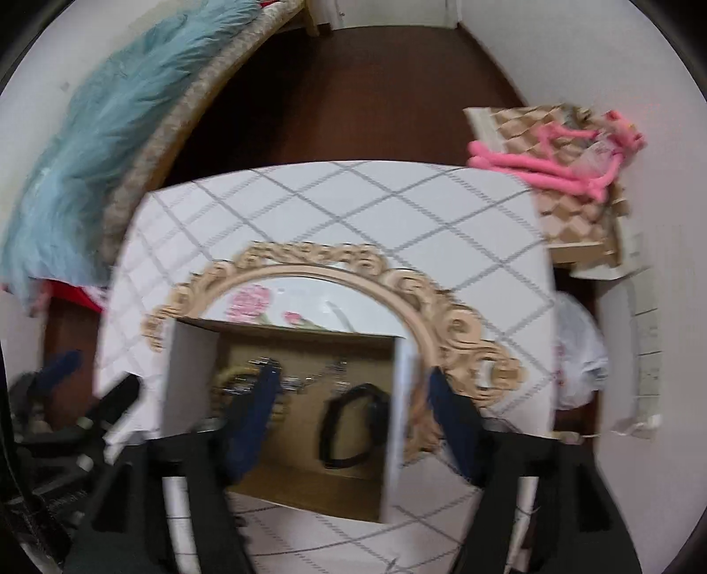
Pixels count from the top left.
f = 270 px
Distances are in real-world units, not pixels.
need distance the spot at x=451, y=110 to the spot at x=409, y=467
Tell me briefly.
~47.7 inches

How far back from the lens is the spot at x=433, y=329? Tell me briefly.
Somewhere near 8.7 inches.

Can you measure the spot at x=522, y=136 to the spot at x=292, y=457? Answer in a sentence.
That's roughly 31.5 inches.

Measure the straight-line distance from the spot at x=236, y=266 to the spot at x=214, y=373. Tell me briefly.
4.4 inches

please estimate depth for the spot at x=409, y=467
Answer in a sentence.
It's about 7.5 inches away.

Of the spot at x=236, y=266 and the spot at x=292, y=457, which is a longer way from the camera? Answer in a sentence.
The farther one is the spot at x=236, y=266.

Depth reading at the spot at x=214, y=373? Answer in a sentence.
The spot at x=214, y=373 sits about 9.2 inches away.

